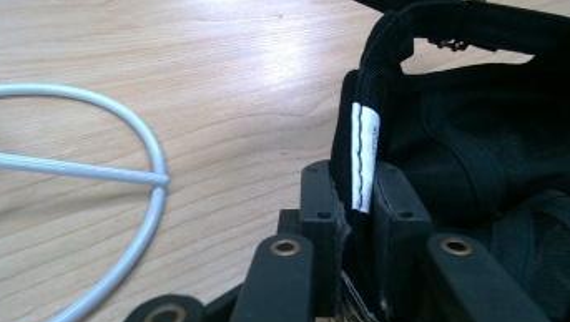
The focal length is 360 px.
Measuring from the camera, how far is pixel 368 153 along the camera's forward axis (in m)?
0.096

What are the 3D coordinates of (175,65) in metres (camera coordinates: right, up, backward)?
(-0.064, 0.056, -0.216)

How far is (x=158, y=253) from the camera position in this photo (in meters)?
0.145

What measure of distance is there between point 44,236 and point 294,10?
21.4 centimetres

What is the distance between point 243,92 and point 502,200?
144mm

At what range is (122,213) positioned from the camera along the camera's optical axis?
15.4 centimetres

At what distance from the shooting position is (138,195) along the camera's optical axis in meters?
0.160

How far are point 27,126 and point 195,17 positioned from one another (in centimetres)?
12.5

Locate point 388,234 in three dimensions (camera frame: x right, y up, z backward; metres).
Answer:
(0.022, -0.016, -0.076)

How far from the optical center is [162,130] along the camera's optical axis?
0.184 metres

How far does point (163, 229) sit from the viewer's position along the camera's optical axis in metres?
0.151

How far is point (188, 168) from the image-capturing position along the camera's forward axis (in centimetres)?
17.2

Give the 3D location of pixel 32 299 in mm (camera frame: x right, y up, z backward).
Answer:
(-88, -49, -130)

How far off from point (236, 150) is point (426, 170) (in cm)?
9.1

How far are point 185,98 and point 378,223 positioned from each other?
14.7 centimetres

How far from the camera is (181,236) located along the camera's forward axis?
15.0cm

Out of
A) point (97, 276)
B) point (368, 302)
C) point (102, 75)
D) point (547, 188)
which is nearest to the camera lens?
point (368, 302)

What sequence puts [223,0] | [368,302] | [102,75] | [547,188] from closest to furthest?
[368,302] < [547,188] < [102,75] < [223,0]

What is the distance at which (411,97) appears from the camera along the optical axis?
0.180 metres

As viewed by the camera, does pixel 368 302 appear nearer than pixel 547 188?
Yes

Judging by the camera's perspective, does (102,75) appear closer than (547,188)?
No

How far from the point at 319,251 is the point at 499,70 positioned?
0.531 feet

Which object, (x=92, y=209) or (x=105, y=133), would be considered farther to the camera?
(x=105, y=133)
